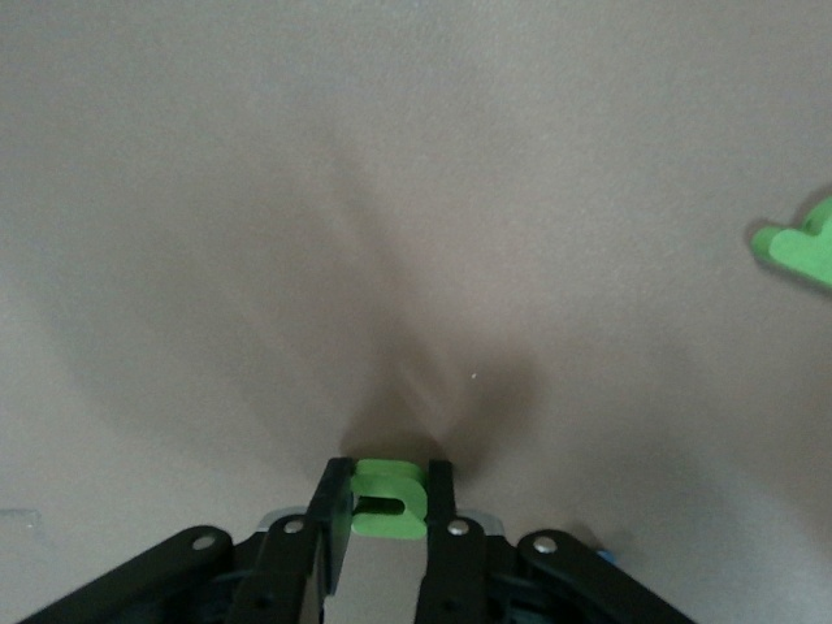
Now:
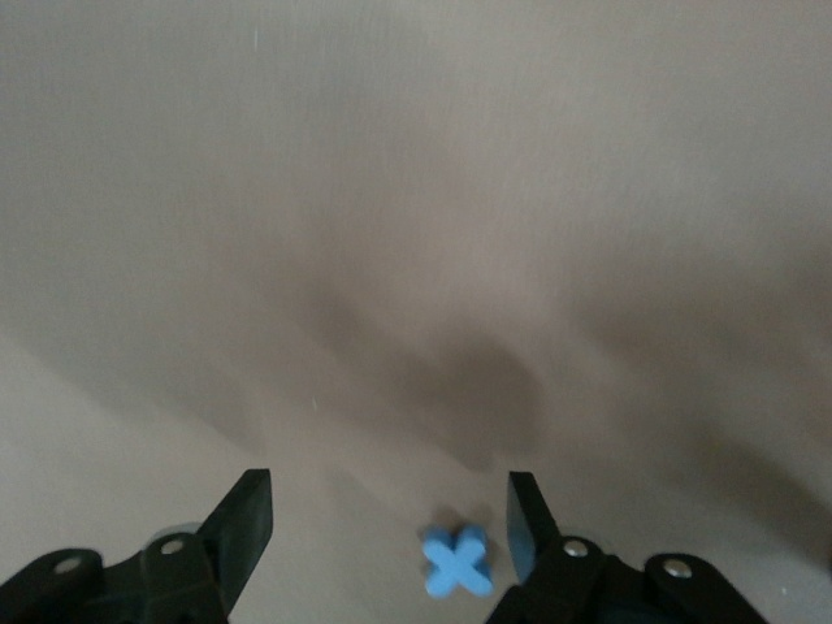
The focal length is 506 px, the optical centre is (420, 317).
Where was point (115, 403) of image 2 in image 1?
[225, 318]
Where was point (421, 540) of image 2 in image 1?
hidden
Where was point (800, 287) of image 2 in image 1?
out of view
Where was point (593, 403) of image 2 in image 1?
[795, 448]
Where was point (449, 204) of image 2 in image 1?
[724, 181]
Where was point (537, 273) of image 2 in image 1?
[794, 287]
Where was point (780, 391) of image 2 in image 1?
out of view
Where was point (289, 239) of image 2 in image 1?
[516, 173]
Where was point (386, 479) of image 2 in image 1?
[527, 479]
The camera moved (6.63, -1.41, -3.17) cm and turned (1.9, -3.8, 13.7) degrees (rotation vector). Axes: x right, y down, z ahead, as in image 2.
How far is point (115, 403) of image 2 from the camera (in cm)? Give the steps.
In image 1: (225, 318)
Lens distortion: small
Corrected for the turn = (225, 318) rotated by (-1.9, 3.8, -13.7) degrees = (270, 376)
Parallax in x = 270 - 115 = 155 px
Pixels from centre = 270 - 420 = -150 px
Depth = (focal length * move right - pixels from centre * move ahead) / parallax = (506 * 6.63 - (-150) * (-3.17)) / 155 = (3354.78 - 475.5) / 155 = 2879.28 / 155 = 18.6 cm
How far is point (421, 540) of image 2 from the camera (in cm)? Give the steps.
In image 1: hidden, so can't triangulate
Estimated depth: about 18.7 cm
